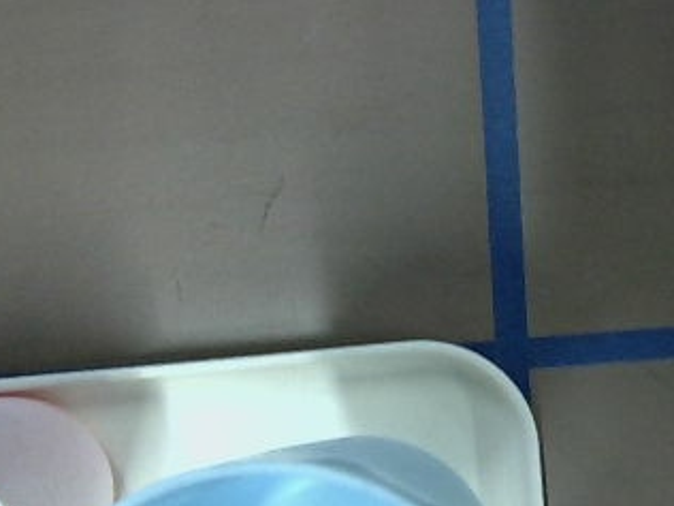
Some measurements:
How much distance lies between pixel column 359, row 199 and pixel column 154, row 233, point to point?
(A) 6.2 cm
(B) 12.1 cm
A
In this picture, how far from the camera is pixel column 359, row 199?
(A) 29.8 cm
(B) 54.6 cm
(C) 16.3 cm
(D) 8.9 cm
A
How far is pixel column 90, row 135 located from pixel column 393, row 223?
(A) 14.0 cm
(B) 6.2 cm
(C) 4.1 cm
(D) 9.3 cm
D
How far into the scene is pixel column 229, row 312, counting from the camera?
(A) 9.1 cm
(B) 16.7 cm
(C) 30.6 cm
C
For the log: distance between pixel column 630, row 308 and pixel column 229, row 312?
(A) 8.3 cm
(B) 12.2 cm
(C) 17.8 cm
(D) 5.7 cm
B
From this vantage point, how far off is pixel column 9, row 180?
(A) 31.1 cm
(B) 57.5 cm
A
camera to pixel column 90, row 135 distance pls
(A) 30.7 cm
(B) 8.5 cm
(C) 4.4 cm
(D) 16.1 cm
A
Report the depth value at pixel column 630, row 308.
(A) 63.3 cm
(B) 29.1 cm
B
